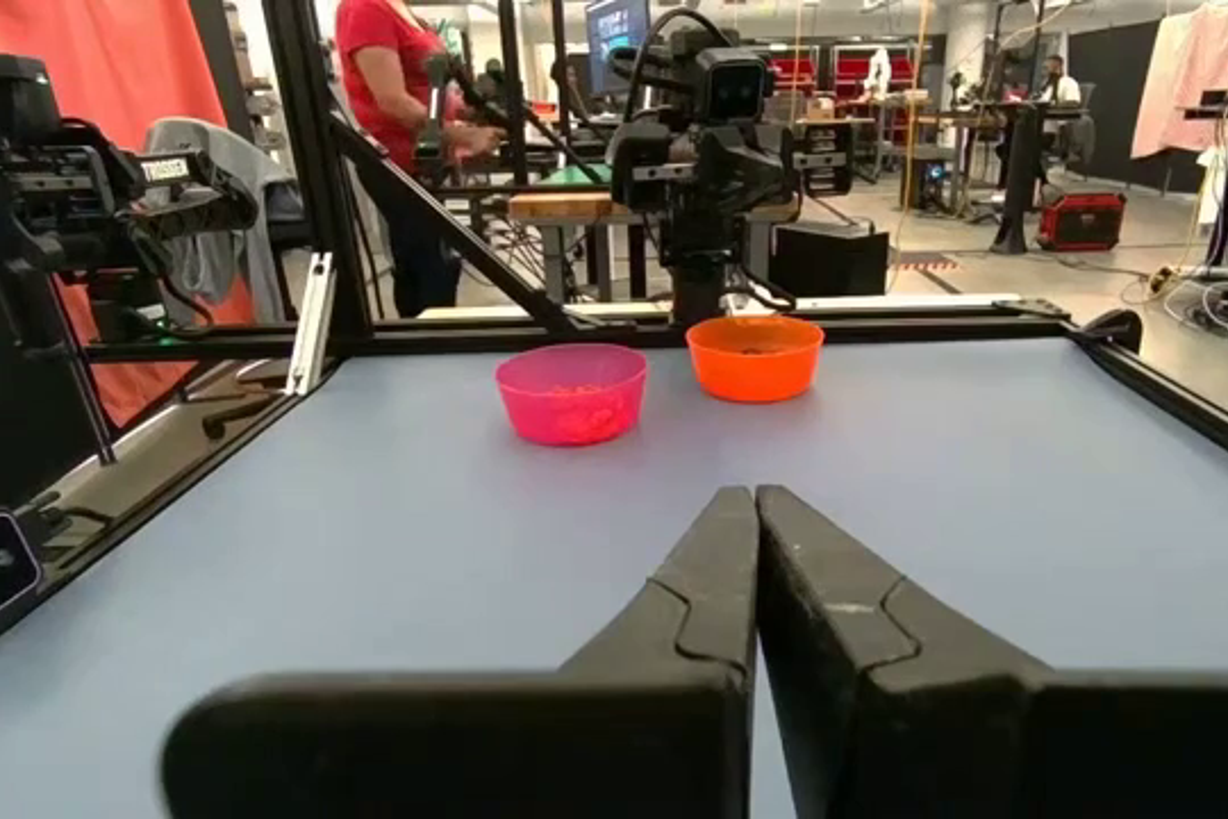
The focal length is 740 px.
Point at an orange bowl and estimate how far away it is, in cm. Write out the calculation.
Position in the image: (740, 365)
Edge pixels: (692, 359), (815, 359)
Size in pixels = 815 - 692 = 123 px
Real size ≈ 10.1 cm
Distance = focal length · real size / size in pixels = 740 · 10.1 / 123 = 60.8 cm
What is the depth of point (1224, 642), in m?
0.327
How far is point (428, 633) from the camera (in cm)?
34.9
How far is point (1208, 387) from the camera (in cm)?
276.1
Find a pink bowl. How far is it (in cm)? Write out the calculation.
Position in the image: (578, 406)
Edge pixels: (501, 394), (642, 394)
Size in pixels = 642 - 501 = 141 px
Real size ≈ 10.3 cm
Distance = focal length · real size / size in pixels = 740 · 10.3 / 141 = 54.1 cm
